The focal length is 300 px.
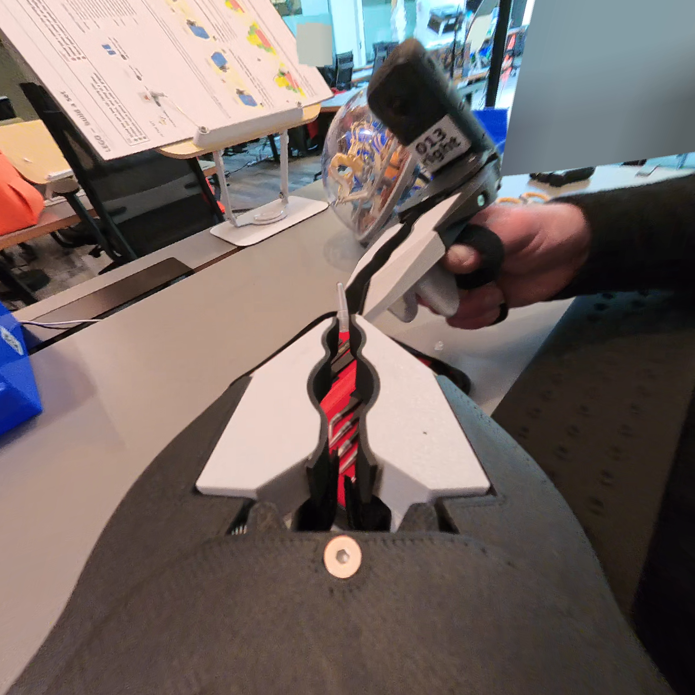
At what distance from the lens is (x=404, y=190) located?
0.386 m

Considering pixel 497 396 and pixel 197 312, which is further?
pixel 197 312

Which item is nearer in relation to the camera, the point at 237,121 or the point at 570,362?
the point at 570,362

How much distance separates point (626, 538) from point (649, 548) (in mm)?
25

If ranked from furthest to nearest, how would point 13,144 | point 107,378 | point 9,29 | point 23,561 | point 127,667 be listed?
point 13,144 → point 9,29 → point 107,378 → point 23,561 → point 127,667

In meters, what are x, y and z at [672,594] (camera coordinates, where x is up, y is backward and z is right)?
(-0.129, -0.156, 0.169)

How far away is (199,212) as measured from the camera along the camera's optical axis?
4.788 ft

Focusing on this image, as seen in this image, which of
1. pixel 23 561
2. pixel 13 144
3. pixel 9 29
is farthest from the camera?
pixel 13 144

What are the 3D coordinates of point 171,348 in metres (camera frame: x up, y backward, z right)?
(-0.001, -0.370, -0.220)

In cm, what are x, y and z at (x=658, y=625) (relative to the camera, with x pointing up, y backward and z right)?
(-14.0, -15.1, 15.6)

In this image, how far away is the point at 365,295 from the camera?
6.65 inches

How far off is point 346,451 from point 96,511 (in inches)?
7.97

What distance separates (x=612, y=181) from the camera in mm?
537

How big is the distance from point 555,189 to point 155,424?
0.720m

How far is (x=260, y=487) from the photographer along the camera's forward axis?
63mm

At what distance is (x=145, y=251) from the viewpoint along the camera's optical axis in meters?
1.353

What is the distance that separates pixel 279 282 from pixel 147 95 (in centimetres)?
34.8

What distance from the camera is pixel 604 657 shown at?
0.039 metres

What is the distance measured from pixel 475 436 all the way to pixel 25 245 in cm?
491.8

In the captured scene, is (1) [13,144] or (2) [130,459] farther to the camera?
(1) [13,144]

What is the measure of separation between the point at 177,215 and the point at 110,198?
0.255 metres

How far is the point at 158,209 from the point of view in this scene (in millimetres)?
1341

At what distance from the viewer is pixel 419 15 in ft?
10.315
